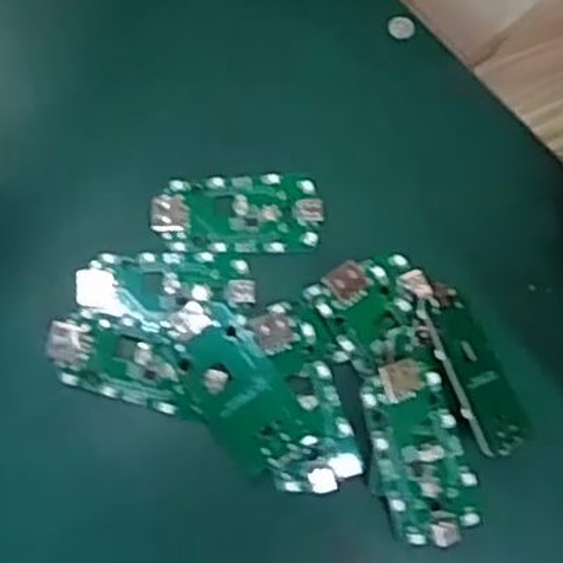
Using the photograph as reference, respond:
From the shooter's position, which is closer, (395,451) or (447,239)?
(395,451)

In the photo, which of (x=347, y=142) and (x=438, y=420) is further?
(x=347, y=142)

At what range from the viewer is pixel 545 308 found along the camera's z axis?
12.82 inches

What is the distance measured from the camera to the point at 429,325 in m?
0.300

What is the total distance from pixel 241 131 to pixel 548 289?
0.448 feet

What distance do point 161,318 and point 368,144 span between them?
0.364 feet

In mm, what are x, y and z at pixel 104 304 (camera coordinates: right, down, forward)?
(-67, 8, 307)

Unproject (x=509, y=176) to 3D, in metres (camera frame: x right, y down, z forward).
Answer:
(0.091, -0.042, 0.339)

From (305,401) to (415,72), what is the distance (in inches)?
5.71

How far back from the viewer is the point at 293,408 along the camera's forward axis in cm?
30.0

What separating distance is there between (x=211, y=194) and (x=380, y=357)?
0.294 feet

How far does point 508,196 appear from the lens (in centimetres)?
33.6

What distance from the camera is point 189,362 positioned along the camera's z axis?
0.302m

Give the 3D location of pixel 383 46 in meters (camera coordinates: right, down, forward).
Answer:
(0.042, -0.099, 0.350)

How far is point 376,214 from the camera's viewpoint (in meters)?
0.330

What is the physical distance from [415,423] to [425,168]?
0.341ft

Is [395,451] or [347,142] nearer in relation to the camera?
[395,451]

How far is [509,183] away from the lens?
338 mm

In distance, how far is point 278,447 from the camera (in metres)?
0.294

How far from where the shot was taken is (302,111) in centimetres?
34.3

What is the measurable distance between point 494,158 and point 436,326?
83 millimetres
